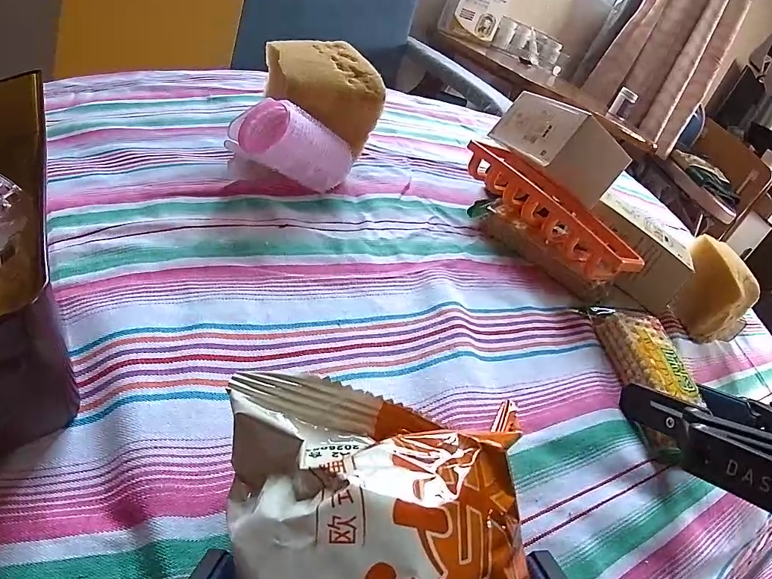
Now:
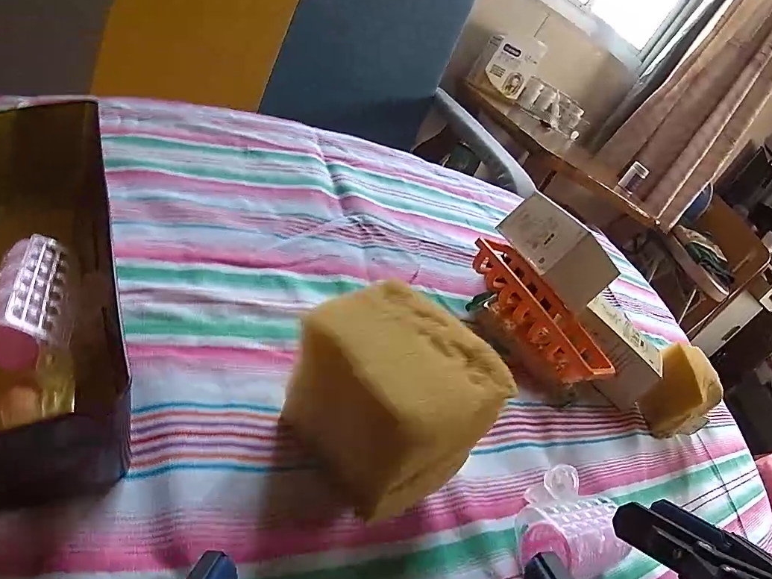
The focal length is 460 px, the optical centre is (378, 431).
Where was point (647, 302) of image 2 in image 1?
[659, 215]
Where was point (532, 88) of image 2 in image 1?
[506, 28]
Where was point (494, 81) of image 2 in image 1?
[465, 25]
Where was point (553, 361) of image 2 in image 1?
[573, 257]
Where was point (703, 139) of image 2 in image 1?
[688, 61]
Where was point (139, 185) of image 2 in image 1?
[93, 143]
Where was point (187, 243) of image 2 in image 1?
[146, 184]
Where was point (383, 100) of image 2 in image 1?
hidden
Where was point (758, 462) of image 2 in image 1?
out of view
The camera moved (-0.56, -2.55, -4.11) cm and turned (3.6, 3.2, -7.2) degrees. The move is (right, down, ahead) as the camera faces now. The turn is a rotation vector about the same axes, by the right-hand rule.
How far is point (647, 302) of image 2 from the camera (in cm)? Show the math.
Match in image 1: (659, 215)
Lens distortion: too large to triangulate
Estimated depth ≈ 56.3 cm
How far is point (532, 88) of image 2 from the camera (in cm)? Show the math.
Match in image 1: (506, 28)
Lens distortion: too large to triangulate
Estimated depth ≈ 105.5 cm
